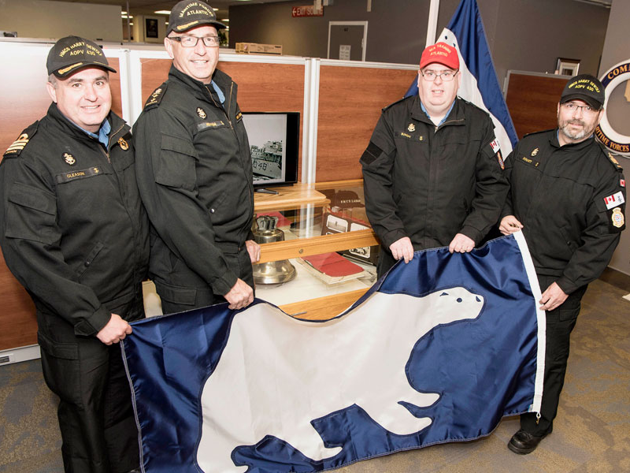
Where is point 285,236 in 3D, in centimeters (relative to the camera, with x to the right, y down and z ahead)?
(-15, 0, 264)

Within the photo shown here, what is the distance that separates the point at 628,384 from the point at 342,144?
2186 millimetres

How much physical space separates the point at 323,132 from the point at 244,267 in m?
1.49

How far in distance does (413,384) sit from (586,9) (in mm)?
7683

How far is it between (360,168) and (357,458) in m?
1.96

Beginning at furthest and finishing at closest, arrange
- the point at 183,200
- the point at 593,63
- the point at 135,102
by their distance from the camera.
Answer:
the point at 593,63 > the point at 135,102 > the point at 183,200

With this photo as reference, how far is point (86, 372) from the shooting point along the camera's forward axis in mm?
1783

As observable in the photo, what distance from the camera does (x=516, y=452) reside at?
2.35m

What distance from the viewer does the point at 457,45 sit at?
120 inches

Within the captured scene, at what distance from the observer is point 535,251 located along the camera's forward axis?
7.36 feet

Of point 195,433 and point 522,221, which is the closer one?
point 195,433

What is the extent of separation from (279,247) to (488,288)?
98 centimetres

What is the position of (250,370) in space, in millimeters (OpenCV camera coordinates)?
(-248, 514, 2002)

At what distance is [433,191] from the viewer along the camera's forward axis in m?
2.27

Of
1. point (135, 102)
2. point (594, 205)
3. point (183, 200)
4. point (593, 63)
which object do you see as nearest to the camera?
point (183, 200)

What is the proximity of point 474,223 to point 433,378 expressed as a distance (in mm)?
688

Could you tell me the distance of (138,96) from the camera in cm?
270

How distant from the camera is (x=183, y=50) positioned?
1825 millimetres

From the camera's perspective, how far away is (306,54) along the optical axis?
10.7m

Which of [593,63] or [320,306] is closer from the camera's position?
[320,306]

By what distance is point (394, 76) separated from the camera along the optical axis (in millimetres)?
3457

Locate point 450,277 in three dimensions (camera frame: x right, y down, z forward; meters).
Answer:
(0.58, 0.17, 2.22)
